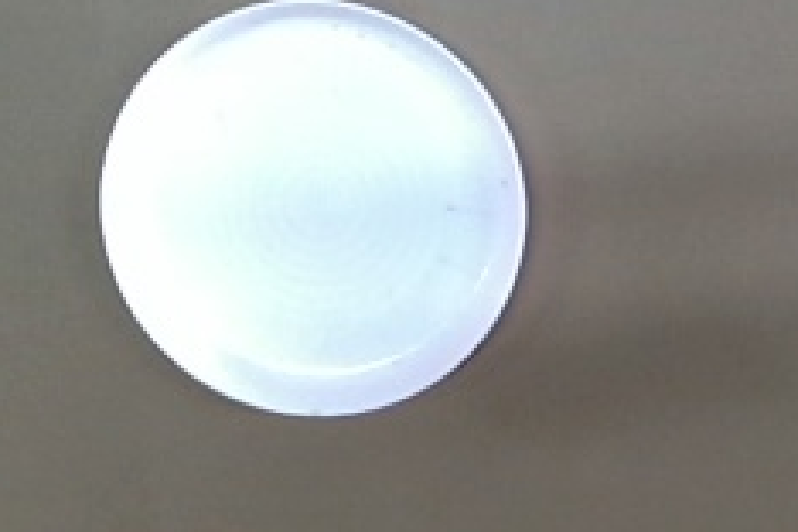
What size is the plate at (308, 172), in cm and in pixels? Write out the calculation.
Real span ~ 18.6 cm
Edge pixels: (100, 208), (526, 208)
Span in the image = 526 - 100 = 426 px
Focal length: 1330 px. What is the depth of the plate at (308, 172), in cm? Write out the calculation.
Depth = focal length * real span / span in the image = 1330 * 18.6 / 426 = 58.1 cm
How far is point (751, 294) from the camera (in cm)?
59.0
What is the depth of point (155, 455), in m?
0.61
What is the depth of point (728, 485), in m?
0.60
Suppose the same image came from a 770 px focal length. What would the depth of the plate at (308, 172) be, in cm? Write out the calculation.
Depth = focal length * real span / span in the image = 770 * 18.6 / 426 = 33.6 cm
